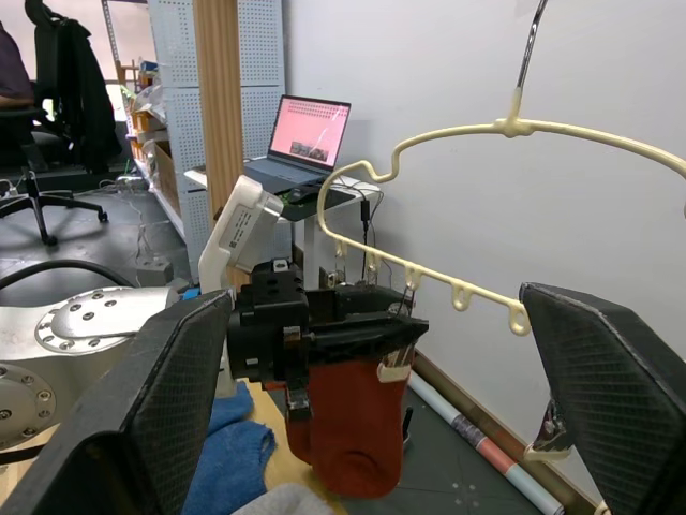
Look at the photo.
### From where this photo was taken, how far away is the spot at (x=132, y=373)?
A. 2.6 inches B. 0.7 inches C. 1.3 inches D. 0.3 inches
A

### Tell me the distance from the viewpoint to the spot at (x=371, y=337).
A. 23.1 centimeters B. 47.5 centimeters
A

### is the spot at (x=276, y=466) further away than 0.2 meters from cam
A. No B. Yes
B

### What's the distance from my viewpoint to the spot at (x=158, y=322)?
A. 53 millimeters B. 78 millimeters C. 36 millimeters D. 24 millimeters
B

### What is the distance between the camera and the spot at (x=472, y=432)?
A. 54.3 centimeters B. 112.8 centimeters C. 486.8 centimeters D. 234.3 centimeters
B

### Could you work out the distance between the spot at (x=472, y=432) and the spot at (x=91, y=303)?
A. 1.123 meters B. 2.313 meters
A

